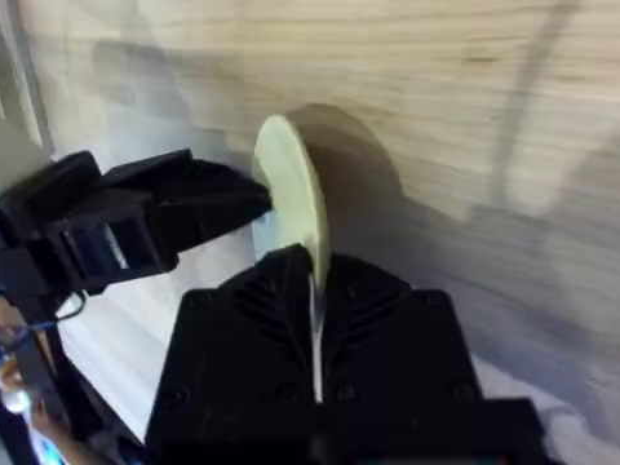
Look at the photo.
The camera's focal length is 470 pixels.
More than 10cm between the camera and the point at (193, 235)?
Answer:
yes
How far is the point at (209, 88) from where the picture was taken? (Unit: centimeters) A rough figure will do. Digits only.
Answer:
28
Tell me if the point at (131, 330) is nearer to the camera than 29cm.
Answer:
no
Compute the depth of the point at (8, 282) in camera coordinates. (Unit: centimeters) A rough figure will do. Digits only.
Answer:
22
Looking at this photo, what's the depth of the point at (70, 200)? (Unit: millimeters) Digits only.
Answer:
244
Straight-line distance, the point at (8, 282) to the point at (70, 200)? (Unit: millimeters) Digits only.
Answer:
49
